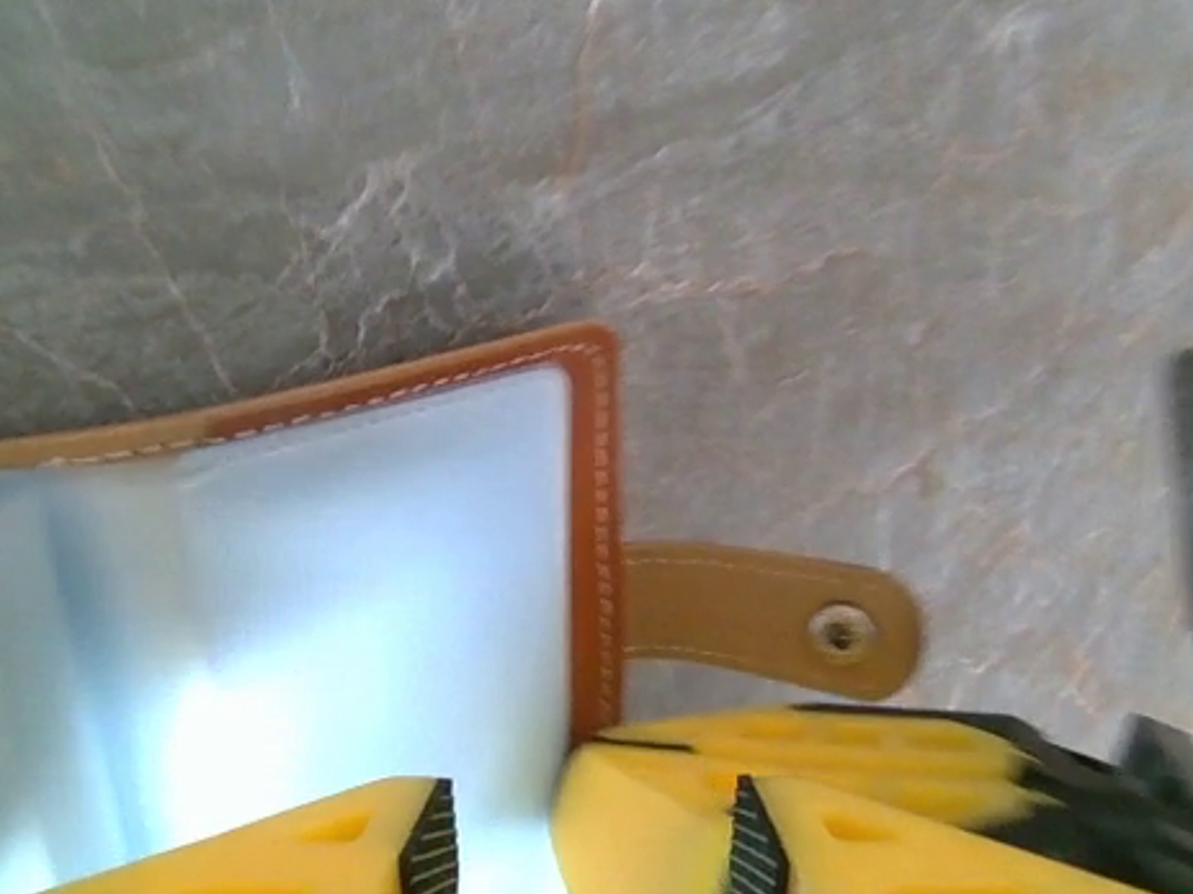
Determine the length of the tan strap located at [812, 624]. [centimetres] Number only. 4.3
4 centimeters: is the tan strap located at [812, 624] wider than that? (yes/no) No.
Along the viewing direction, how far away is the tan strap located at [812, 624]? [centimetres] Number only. 14.6
